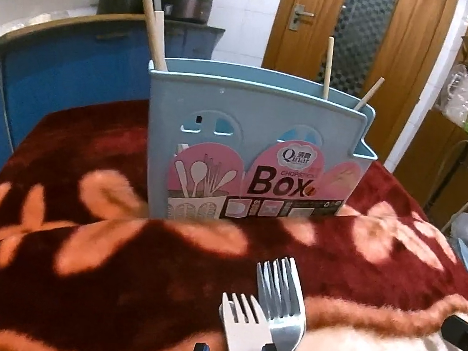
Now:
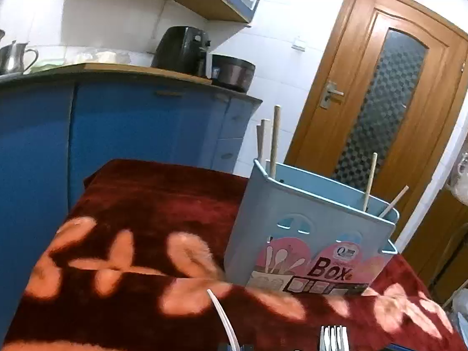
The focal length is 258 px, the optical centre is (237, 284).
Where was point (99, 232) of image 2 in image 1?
[12, 195]
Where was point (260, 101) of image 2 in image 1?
[223, 30]
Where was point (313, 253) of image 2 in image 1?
[246, 162]
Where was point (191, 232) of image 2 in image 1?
[108, 167]
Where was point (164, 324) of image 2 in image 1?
[58, 288]
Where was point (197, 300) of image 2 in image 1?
[100, 248]
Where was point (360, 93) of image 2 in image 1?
[333, 13]
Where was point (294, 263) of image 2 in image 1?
[222, 179]
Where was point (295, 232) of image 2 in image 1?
[210, 135]
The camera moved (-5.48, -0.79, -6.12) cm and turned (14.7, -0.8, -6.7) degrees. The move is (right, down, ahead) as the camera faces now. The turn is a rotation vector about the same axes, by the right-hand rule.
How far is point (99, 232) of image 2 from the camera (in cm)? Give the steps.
Match in image 1: (12, 195)
Lens distortion: too large to triangulate
Depth by eye: about 25.1 cm
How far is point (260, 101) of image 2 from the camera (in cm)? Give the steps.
Match in image 1: (223, 30)
Lens distortion: too large to triangulate
Depth by eye: about 125.0 cm
